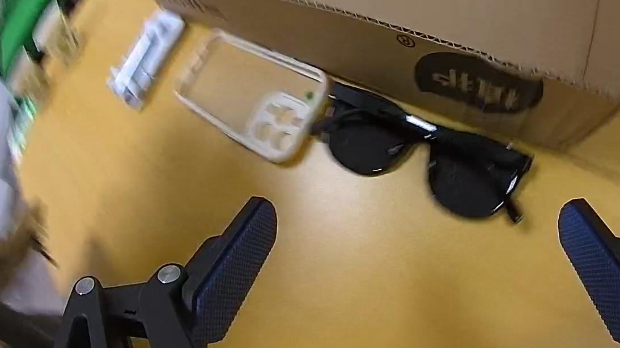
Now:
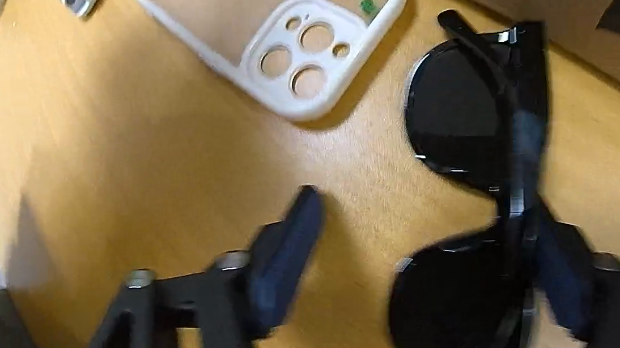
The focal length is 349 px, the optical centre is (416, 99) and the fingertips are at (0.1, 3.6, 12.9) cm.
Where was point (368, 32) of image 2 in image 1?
[310, 109]
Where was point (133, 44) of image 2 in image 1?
[177, 126]
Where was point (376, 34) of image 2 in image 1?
[315, 110]
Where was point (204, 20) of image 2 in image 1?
[222, 109]
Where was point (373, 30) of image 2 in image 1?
[313, 108]
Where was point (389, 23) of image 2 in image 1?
[321, 103]
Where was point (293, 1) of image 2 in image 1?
[270, 95]
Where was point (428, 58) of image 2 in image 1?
[342, 118]
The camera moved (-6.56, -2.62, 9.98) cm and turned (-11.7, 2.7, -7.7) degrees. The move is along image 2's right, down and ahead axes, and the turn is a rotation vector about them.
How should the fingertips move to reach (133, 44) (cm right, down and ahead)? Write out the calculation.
In image 1: (177, 126)
Lens distortion: too large to triangulate
Depth ~ 15.0 cm
Right of the camera ~ -16.3 cm
Down from the camera ~ -3.1 cm
Offset = (right, down, depth) - fingertips = (-16.3, -3.1, 15.0) - (0.1, 3.6, 12.9) = (-16.4, -6.7, 2.1) cm
Between the fingers? no
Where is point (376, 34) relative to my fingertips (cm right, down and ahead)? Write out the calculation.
In image 1: (315, 110)
Lens distortion: small
Corrected for the turn = (315, 110) rotated by (11.7, -2.7, 7.7) degrees = (299, 23)
Parallax in x = 299 - 376 = -77 px
Pixels from centre = 299 - 416 = -117 px
Depth = (focal length * move right - pixels from centre * move ahead) / parallax = (349 * (-6.56) - (-117) * 9.98) / (-77) = (-2289.44 - (-1167.66)) / (-77) = -1121.78 / (-77) = 14.6 cm
Right of the camera = (x - centre x) * depth / focal length = (376 - 416) * 14.6 / 349 = -1.7 cm
Down from the camera = (y - centre y) * depth / focal length = (34 - 99) * 14.6 / 349 = -2.7 cm
Offset = (right, down, depth) - fingertips = (-1.7, -2.7, 14.6) - (0.1, 3.6, 12.9) = (-1.8, -6.3, 1.7) cm
Between the fingers? no
